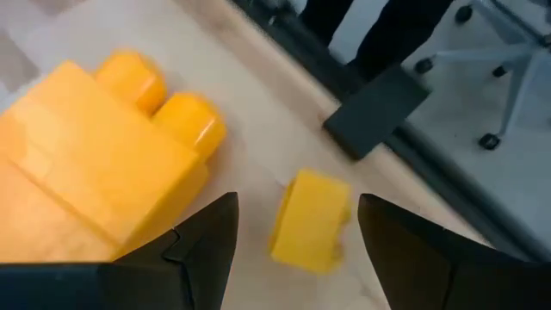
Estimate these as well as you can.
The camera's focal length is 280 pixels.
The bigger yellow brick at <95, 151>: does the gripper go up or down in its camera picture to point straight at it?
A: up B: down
A
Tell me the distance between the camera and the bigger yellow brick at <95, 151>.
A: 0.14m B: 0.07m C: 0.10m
C
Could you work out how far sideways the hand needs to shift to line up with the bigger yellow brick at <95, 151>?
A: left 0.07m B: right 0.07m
A
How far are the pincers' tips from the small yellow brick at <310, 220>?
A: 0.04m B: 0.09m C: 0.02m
C
